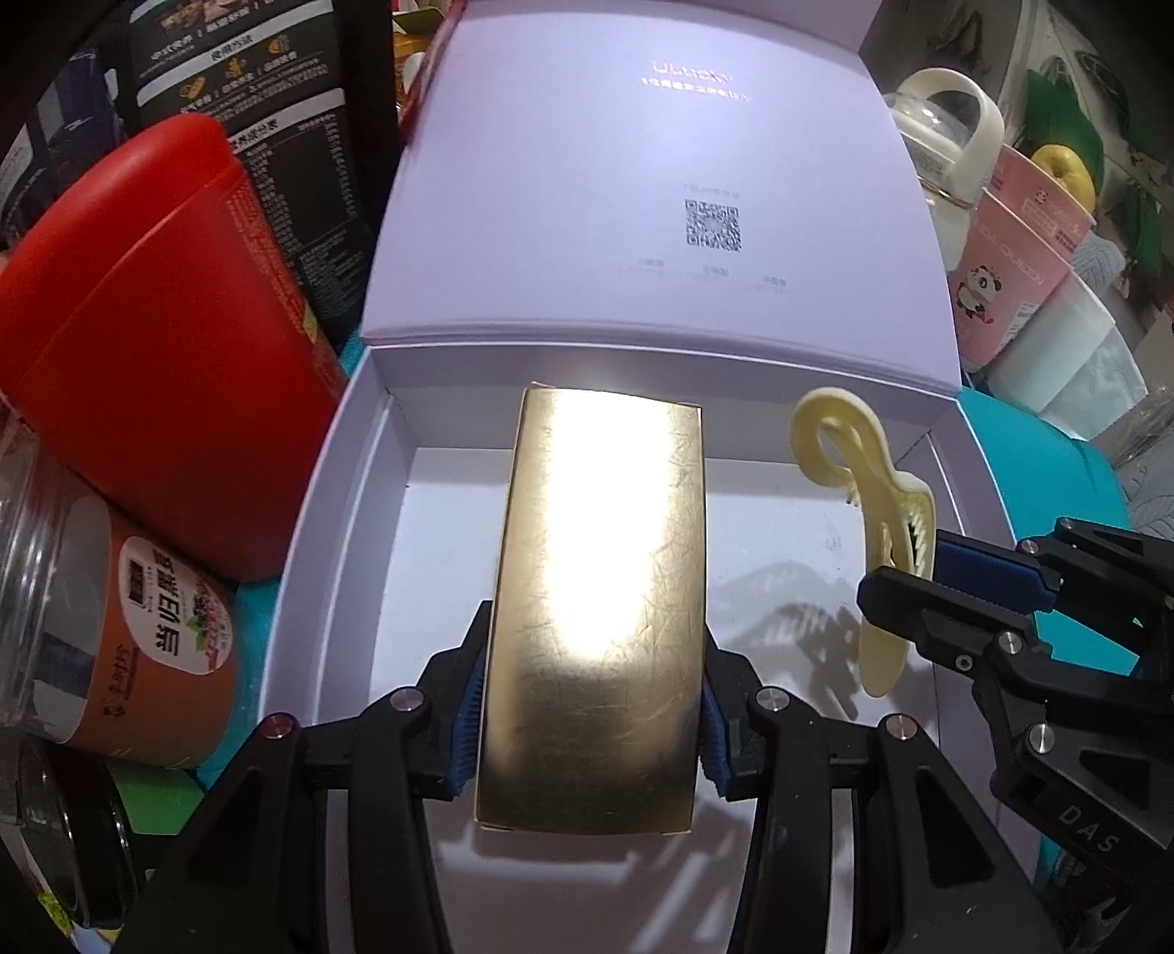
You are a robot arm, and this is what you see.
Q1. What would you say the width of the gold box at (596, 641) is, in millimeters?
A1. Around 43 mm across.

